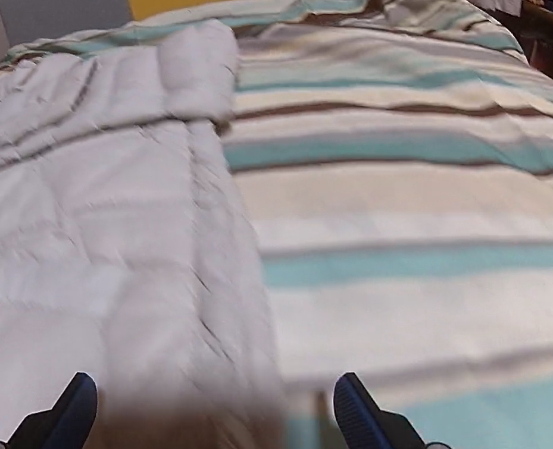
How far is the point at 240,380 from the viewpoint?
0.125 metres

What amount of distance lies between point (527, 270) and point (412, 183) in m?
0.092

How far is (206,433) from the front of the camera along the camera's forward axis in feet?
0.355

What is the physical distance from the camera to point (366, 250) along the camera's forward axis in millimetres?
191

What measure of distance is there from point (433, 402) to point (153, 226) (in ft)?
0.526

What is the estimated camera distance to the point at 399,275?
17.8 cm

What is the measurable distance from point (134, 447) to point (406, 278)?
0.145 meters

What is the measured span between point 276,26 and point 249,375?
42.1cm

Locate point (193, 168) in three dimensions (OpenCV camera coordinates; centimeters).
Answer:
(-5.1, -3.6, 22.3)

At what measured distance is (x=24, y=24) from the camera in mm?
749

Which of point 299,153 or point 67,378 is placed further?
point 299,153

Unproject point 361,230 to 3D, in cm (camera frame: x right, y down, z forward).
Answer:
(4.7, 0.2, 20.1)

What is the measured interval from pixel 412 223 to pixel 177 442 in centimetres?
16.7

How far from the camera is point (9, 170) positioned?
24.8 centimetres

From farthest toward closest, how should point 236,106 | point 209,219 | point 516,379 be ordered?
point 236,106, point 209,219, point 516,379

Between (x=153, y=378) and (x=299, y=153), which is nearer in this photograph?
(x=153, y=378)

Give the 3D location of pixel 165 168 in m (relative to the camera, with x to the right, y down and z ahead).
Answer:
(-0.068, -0.037, 0.223)

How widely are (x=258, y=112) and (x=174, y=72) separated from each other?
0.082m

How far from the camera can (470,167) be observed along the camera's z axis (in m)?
0.241

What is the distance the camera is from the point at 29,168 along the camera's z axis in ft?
0.797

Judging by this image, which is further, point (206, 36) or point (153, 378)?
point (206, 36)

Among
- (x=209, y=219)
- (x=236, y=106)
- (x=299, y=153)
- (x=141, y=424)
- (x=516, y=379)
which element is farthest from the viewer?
(x=236, y=106)

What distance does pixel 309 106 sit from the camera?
1.009 ft
